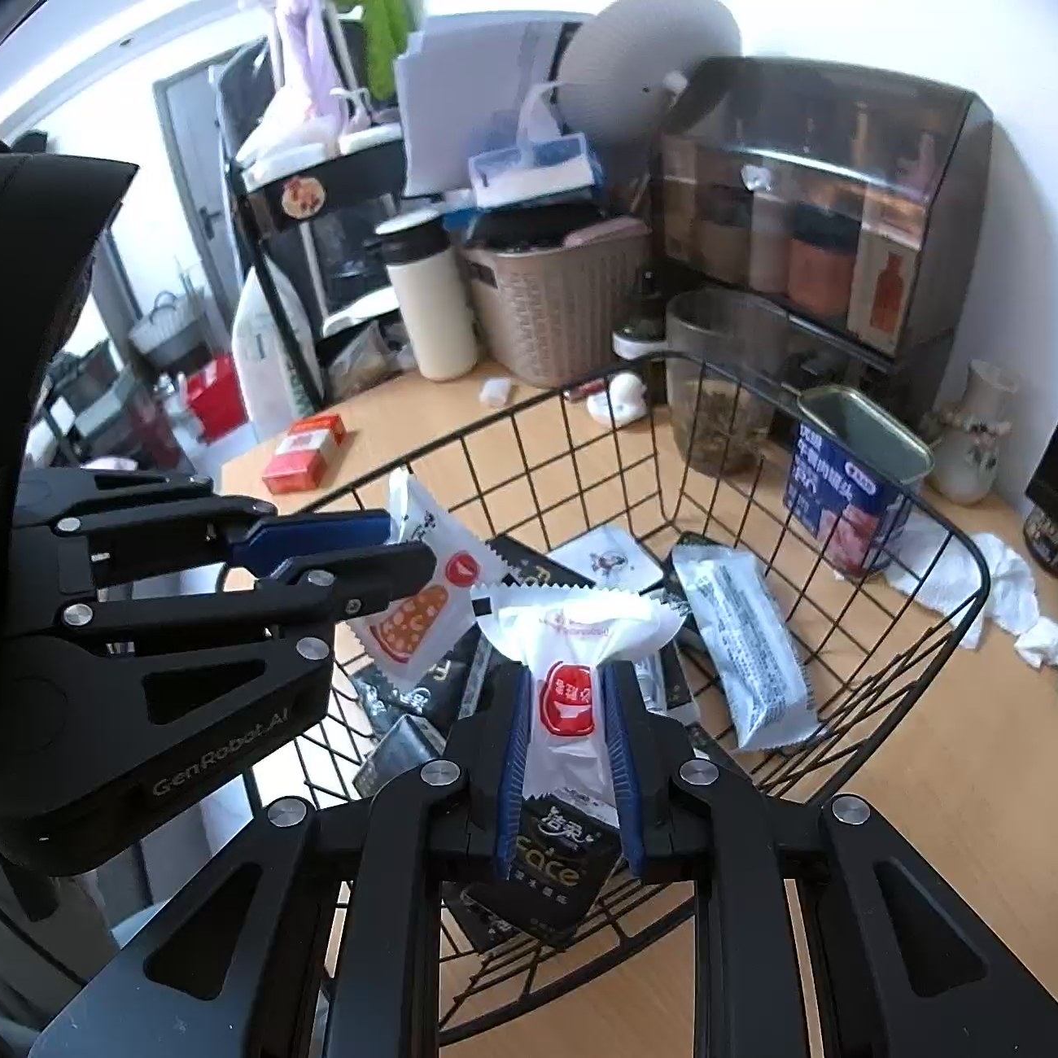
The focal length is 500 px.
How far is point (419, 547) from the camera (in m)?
0.146
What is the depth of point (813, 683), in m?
0.239
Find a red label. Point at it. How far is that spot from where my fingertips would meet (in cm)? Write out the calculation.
Where the fingertips would meet: pixel (565, 684), depth ≈ 12.9 cm
Red label: pixel (572, 692), depth ≈ 12.0 cm
Forward = object depth - fingertip depth = 12.0 - 12.9 = -0.9 cm
Right of the fingertips ≈ 0.2 cm
Down from the fingertips ≈ -0.1 cm
Total distance = sqrt(forward^2 + right^2 + down^2) = sqrt((-0.9)^2 + 0.2^2 + (-0.1)^2) = 0.9 cm
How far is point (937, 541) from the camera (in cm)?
25.4
